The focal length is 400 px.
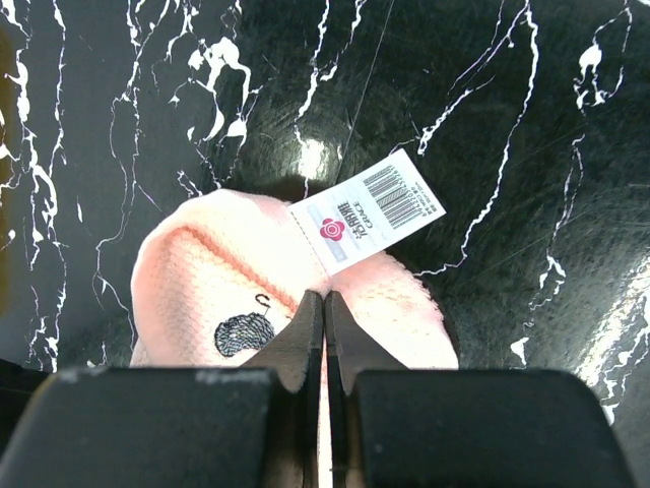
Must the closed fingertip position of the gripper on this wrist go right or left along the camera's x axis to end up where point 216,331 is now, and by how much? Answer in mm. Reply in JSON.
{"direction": "left", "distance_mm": 48}

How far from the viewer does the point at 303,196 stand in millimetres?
168

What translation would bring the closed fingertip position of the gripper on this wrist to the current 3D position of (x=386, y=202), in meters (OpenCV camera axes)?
(0.024, -0.037, 0.003)

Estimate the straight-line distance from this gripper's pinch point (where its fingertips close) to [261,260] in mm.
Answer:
29

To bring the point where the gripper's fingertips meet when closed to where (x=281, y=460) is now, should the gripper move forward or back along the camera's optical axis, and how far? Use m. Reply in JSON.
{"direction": "back", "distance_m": 0.101}

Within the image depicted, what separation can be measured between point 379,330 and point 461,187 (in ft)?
0.204

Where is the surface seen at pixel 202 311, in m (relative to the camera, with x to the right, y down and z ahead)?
(-0.055, 0.028, 0.174)

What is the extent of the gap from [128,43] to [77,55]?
0.031 metres

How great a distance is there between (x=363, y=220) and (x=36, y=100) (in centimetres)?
18.4

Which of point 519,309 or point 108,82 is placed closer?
point 519,309

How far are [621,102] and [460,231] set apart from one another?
2.54 inches

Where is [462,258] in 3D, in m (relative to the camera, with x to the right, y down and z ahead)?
(0.052, 0.004, 0.154)

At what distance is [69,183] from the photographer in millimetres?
209

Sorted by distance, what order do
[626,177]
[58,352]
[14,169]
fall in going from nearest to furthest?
[626,177]
[14,169]
[58,352]

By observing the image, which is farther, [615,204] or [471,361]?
[471,361]

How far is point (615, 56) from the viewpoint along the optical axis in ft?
0.405

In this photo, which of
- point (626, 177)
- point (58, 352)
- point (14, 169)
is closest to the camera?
point (626, 177)

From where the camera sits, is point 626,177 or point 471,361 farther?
point 471,361

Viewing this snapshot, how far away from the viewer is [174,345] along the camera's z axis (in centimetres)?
17.6

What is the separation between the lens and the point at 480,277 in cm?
15.3

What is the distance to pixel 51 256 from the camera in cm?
22.8

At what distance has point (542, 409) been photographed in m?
0.032

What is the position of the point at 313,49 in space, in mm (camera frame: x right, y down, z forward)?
(-6, -77, 152)

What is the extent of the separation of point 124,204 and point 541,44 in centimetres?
19.3

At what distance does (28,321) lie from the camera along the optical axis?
24.9 cm

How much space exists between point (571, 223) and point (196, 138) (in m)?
0.155

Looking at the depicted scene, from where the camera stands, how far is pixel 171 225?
6.23 inches
